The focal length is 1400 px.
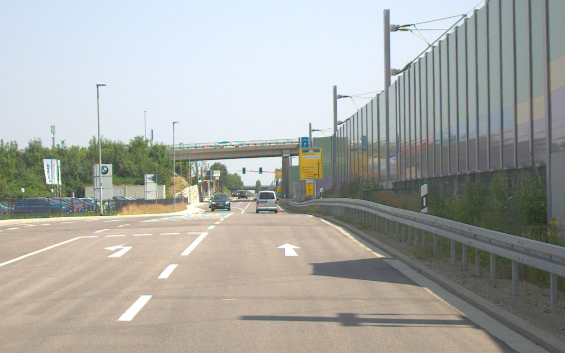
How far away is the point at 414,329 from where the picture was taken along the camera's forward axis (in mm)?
14441

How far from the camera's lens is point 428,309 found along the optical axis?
16514mm

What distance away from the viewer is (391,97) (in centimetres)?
7428

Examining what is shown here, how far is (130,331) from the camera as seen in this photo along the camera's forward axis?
46.1 ft

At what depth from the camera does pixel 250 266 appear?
23.8 metres

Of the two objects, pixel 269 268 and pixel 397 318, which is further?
pixel 269 268

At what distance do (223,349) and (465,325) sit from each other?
343cm

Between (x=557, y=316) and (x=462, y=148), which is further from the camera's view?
(x=462, y=148)

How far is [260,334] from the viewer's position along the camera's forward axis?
13732 mm

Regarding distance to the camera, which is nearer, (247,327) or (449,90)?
(247,327)

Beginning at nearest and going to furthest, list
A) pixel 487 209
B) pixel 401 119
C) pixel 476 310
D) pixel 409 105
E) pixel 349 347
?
pixel 349 347
pixel 476 310
pixel 487 209
pixel 409 105
pixel 401 119

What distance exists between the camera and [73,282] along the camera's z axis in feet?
67.3

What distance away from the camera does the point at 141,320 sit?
1493cm

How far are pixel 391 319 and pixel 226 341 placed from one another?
9.40ft

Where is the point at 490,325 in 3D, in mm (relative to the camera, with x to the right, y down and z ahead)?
(2230, 1586, 15065)

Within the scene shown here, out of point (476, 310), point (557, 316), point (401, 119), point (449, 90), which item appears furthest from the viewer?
point (401, 119)

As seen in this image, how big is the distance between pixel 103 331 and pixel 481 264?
11.2m

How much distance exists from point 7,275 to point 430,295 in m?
7.65

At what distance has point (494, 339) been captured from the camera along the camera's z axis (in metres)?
13.6

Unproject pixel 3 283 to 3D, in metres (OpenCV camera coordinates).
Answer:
(-4.24, 1.61, 21.17)

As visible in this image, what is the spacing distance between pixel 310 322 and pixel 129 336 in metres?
2.29

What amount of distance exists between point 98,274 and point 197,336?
8.92 meters

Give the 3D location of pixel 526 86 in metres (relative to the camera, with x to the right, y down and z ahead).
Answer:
(5.94, -2.18, 34.17)
